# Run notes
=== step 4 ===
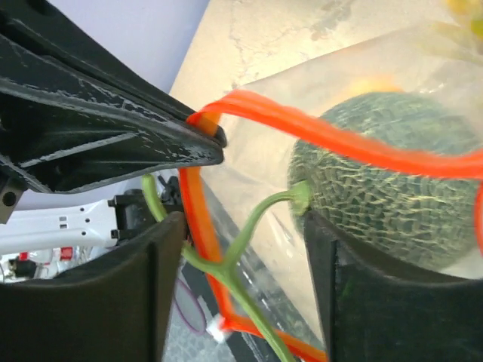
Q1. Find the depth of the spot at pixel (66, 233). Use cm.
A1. 40.2 centimetres

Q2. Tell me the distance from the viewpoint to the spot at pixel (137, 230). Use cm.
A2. 44.1 centimetres

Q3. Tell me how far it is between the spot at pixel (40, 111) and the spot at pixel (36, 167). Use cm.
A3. 2.6 centimetres

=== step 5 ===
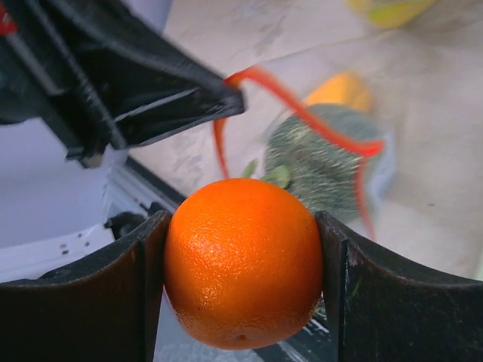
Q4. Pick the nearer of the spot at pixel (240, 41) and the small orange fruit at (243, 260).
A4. The small orange fruit at (243, 260)

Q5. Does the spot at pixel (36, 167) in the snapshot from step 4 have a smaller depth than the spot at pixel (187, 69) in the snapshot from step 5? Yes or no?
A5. Yes

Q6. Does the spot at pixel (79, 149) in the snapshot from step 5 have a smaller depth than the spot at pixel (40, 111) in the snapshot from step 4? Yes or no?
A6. No

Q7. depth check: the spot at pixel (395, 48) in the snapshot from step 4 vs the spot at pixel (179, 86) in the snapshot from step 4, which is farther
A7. The spot at pixel (179, 86) in the snapshot from step 4

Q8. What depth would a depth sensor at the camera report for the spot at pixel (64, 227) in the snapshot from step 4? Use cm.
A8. 40.0 centimetres

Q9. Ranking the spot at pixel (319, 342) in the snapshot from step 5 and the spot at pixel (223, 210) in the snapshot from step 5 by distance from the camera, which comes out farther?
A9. The spot at pixel (319, 342) in the snapshot from step 5

